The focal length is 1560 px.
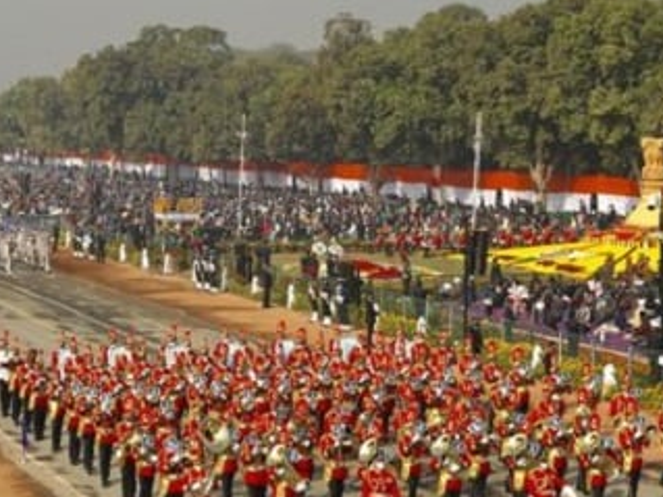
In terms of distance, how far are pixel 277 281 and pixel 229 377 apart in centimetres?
3463

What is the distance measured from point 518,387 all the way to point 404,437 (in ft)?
18.9

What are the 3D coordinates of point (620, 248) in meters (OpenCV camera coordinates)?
(9.26, 0.00, 51.90)

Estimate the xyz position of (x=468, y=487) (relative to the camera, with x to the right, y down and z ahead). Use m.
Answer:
(2.51, 4.43, 29.45)

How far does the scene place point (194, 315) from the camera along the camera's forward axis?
5765 centimetres

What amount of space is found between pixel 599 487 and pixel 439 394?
5847 mm

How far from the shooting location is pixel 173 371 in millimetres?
32376

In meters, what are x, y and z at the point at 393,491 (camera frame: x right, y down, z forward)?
(0.93, 3.70, 24.06)

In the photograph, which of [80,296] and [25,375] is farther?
[80,296]

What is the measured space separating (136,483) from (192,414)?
2.04 m

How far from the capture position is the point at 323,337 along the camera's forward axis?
4962cm

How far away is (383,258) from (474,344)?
34.9 meters

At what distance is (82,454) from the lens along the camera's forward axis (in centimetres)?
3198

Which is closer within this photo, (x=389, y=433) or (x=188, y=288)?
(x=389, y=433)

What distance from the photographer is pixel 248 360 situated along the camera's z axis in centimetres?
3402

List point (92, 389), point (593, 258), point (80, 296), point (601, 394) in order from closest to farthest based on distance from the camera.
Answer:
1. point (92, 389)
2. point (601, 394)
3. point (593, 258)
4. point (80, 296)

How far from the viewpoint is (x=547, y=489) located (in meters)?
24.9

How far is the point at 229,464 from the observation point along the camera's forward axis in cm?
2696

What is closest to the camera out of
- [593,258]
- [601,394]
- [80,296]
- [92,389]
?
[92,389]

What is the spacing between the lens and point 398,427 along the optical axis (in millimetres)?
30322

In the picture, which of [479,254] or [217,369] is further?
[479,254]

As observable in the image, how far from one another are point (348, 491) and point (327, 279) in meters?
27.3

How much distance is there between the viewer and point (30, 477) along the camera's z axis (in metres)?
30.4
